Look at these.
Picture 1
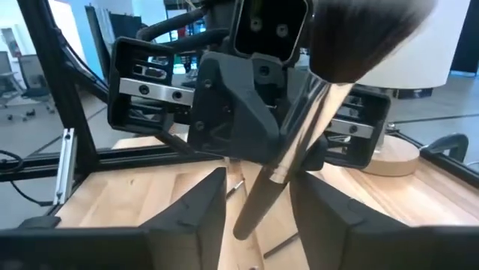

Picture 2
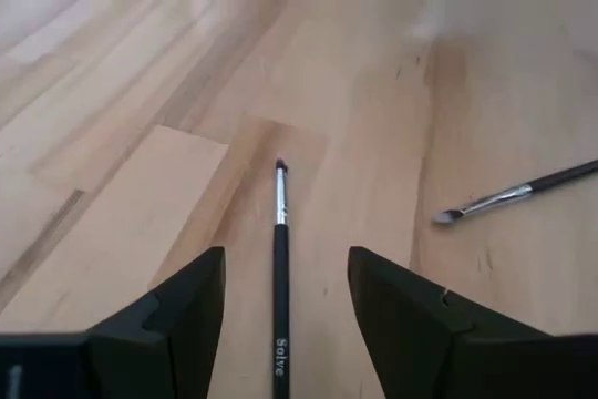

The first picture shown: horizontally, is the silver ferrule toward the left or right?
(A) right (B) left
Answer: (A)
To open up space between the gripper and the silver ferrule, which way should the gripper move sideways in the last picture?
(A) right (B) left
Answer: (B)
